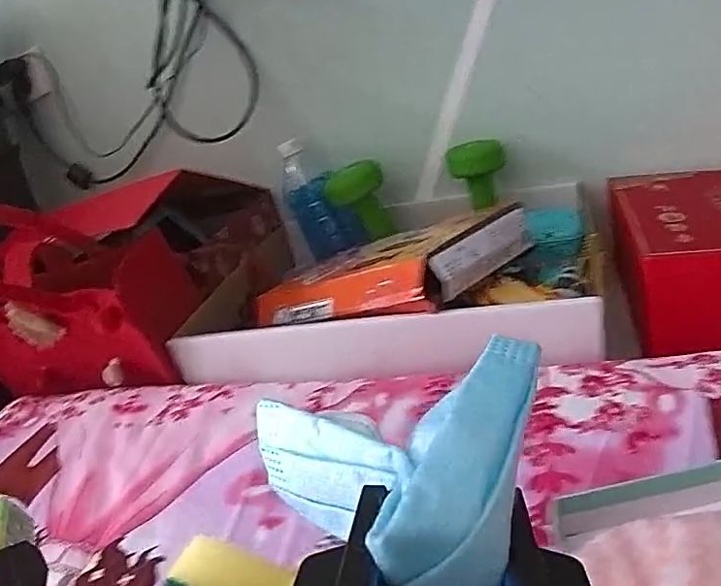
Prompt: Are the camera and the spot at pixel 484,336 separated by more than 800 mm? Yes or no?
Response: no

Prompt: Can you tell how far the spot at pixel 351,169 is from the camera?
Response: Somewhere near 707 mm.

Prompt: Work out whether the spot at pixel 701,237 or the spot at pixel 271,201 is the more distant one.
Response: I think the spot at pixel 271,201.

Prompt: Tell me how far into the scene the spot at pixel 36,72 sits, measured from the camera.
Response: It's 827 mm away.

Prompt: The spot at pixel 440,83: less than 1000 mm from camera? Yes or no?
Response: yes

